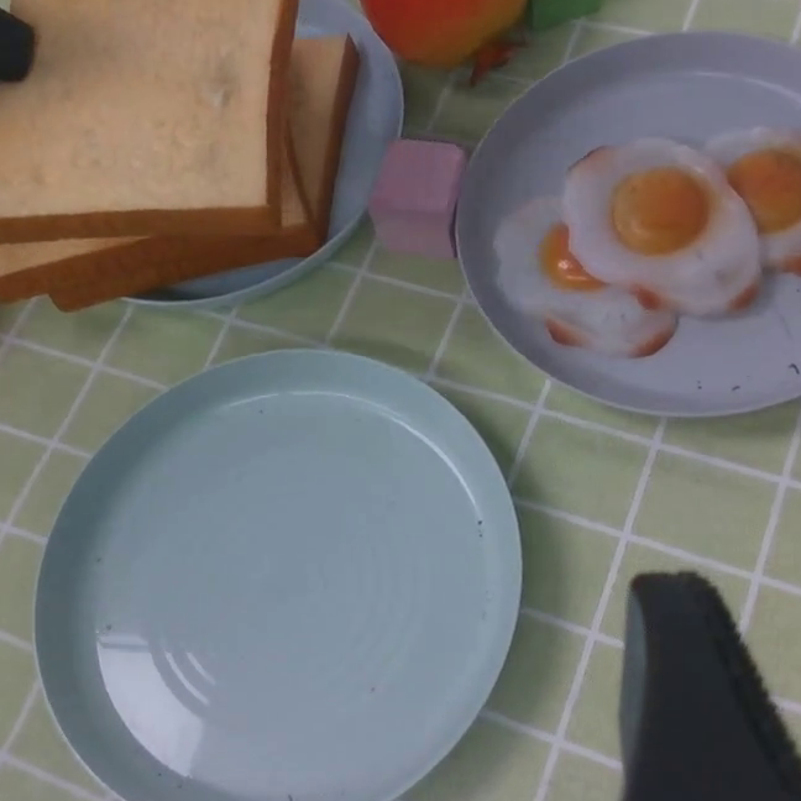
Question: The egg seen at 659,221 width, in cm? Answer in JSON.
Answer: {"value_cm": 7.3}

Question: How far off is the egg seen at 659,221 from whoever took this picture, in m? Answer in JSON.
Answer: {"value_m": 0.453}

